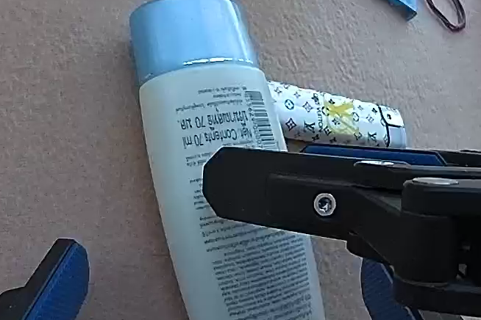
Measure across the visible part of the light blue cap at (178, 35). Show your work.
Physical size: about 3.9 cm
Opposite edges: (131, 43), (245, 25)
Apparent size = sqrt((245 - 131)^2 + (43 - 25)^2) = 115 px
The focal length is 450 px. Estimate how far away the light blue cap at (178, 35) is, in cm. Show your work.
Depth = focal length * physical size / apparent size = 450 * 3.9 / 115 = 15.3 cm
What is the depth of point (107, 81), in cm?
15.2
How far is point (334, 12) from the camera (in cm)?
22.7
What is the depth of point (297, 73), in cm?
19.6
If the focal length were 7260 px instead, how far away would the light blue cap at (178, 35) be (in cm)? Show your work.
Depth = focal length * physical size / apparent size = 7260 * 3.9 / 115 = 246.2 cm
